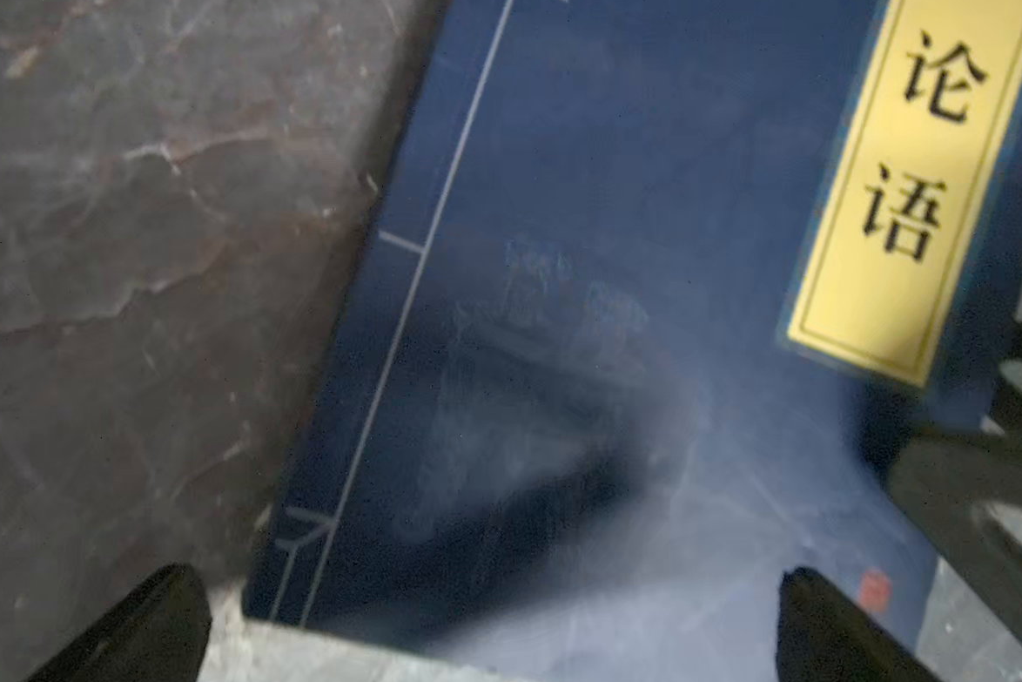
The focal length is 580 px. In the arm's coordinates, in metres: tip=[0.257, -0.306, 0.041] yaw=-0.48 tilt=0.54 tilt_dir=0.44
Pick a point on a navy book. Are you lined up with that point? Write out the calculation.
Navy book: pixel (635, 173)
Spot straight below the gripper: (452, 548)
Gap right in the image ≈ 0.036 m
Gap up in the image ≈ 0.067 m
Image right, in the arm's axes = (cos(yaw), sin(yaw)) = (cos(-0.48), sin(-0.48)) = (0.887, -0.462)
Image up, in the arm's axes = (-sin(yaw), cos(yaw)) = (0.462, 0.887)
Move = gap right × image right + gap up × image up = 0.036 × (0.887, -0.462) + 0.067 × (0.462, 0.887) = (0.063, 0.043) m
New position = tip + move = (0.257, -0.306) + (0.063, 0.043) = (0.320, -0.263) m
Distance to move = √(0.063² + 0.043²) = 0.076 m
Lined up (within 0.02 m)? 0.076 ≥ 0.02, so no
